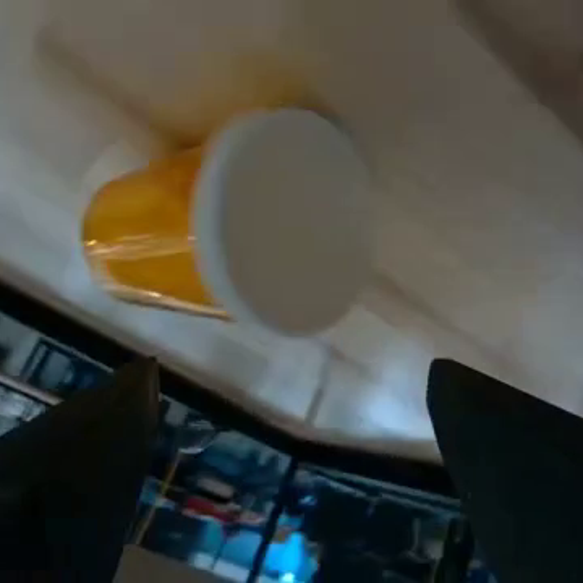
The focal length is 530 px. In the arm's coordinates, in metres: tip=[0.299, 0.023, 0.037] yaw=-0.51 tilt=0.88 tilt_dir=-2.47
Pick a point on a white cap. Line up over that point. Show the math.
White cap: at (279, 209)
Where the gripper would land: (371, 232)
Error right in the image ≈ -0.019 m
Error up in the image ≈ 0.017 m
Image right, in the arm's axes = (cos(yaw), sin(yaw)) = (cos(-0.51), sin(-0.51)) = (0.873, -0.488)
Image up, in the arm's axes = (-sin(yaw), cos(yaw)) = (0.488, 0.873)
Move = error right × image right + error up × image up = -0.019 × (0.873, -0.488) + 0.017 × (0.488, 0.873) = (-0.008, 0.024) m
Target = tip + move = (0.299, 0.023) + (-0.008, 0.024) = (0.291, 0.047) m
Distance to move = √((-0.008)² + 0.024²) = 0.025 m
Lined up already (within 0.02 m)? 0.025 ≥ 0.02, so no
